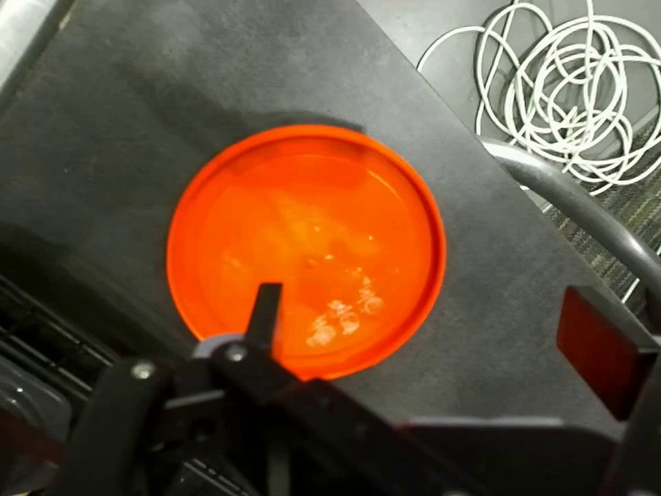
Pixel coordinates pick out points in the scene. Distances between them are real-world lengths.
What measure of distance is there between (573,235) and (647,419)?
136.3 cm

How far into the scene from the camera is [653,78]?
116.1 cm

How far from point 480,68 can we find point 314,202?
96.0 cm

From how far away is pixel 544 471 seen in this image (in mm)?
83

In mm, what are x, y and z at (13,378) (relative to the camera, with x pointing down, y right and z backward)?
(60, -146, -233)

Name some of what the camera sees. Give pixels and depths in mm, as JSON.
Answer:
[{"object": "counter", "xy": [117, 158], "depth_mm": 258}, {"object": "lid", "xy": [310, 207], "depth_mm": 277}]

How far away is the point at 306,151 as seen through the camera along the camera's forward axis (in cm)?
26.3

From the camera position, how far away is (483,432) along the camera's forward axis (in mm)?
93

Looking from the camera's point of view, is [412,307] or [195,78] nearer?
[195,78]

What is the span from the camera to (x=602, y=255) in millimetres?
1357

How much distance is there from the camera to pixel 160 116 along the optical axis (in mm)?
252

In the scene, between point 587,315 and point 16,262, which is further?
point 16,262

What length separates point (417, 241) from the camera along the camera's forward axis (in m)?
0.291

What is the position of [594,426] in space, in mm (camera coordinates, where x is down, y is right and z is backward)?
(133, 196, -375)

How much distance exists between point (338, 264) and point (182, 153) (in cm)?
10.5

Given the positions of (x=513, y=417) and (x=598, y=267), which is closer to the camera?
(x=513, y=417)

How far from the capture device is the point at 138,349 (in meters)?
0.304

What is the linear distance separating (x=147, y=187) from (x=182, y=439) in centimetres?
18.4
